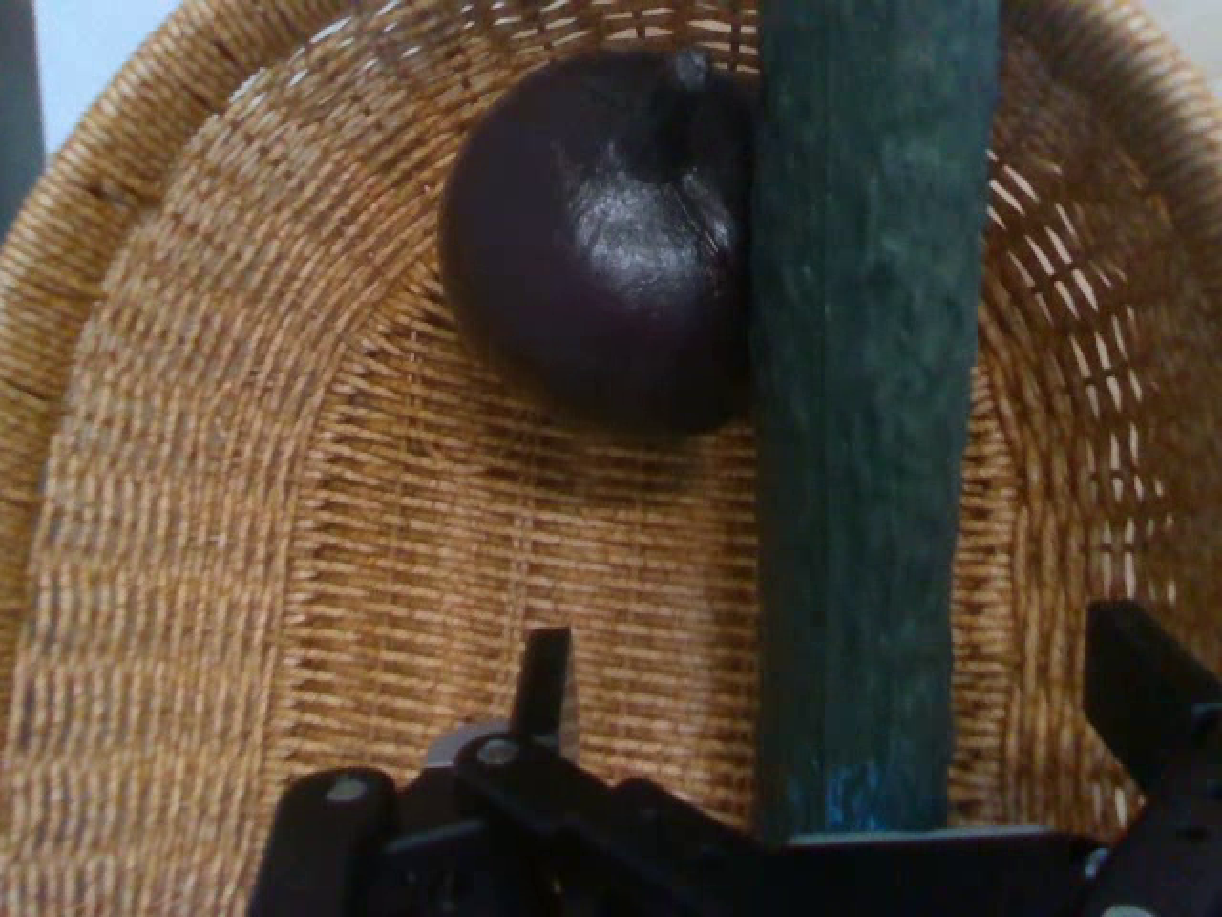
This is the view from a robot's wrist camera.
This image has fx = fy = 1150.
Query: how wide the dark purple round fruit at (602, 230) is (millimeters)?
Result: 60 millimeters
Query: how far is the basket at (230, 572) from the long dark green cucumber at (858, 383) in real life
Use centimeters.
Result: 16 centimeters
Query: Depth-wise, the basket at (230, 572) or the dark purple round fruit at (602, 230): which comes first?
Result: the dark purple round fruit
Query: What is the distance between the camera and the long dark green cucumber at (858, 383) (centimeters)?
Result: 19 centimeters
